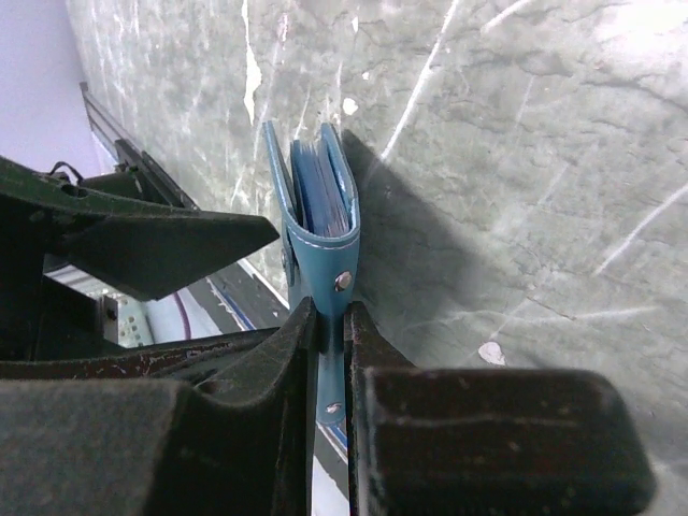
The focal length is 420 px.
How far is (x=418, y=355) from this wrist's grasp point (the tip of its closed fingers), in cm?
5.0

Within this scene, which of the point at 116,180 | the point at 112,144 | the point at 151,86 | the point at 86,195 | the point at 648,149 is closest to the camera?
the point at 648,149

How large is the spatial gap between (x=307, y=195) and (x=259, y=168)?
12.3 cm

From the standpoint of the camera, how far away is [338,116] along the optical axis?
0.173 meters

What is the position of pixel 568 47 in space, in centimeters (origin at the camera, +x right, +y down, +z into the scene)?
(5.1, -4.8, 9.8)

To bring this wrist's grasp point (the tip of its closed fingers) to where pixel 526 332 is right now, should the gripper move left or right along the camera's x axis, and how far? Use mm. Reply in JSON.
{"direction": "right", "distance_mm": 58}

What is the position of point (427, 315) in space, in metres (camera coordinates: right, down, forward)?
(0.030, 0.024, 0.167)

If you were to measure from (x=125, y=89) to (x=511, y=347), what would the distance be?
0.459 metres

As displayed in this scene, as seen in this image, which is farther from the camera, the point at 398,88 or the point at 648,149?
the point at 398,88

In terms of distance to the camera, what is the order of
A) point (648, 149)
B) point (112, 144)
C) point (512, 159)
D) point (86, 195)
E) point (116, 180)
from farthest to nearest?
point (112, 144), point (116, 180), point (86, 195), point (512, 159), point (648, 149)

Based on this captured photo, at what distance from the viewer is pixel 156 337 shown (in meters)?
0.800

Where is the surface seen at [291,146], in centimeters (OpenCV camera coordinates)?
(-2.2, -3.9, 15.1)

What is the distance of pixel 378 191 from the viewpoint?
6.57 inches

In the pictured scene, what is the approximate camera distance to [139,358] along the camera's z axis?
0.430 feet

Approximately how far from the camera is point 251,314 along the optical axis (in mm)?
330

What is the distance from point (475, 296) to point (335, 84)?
98mm

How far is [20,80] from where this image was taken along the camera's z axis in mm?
571

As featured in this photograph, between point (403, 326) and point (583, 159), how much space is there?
0.102 m

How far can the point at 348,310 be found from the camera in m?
0.131

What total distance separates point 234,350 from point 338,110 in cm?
10.2

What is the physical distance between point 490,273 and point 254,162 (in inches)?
6.41

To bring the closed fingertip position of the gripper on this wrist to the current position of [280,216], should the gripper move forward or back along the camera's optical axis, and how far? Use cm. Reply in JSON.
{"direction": "forward", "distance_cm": 9.2}

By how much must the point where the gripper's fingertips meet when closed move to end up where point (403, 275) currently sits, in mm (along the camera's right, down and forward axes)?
(24, -8, 22)

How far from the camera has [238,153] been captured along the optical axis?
26.0cm

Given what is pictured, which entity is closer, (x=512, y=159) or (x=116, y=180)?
(x=512, y=159)

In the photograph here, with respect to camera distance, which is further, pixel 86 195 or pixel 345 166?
pixel 86 195

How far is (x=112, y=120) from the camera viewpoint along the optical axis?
0.527 m
